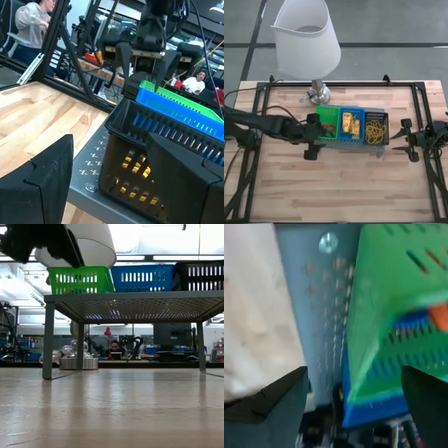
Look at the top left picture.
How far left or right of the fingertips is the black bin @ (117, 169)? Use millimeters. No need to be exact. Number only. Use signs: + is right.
+5
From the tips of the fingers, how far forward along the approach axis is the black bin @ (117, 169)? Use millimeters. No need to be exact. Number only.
24
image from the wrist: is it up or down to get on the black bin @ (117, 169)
down
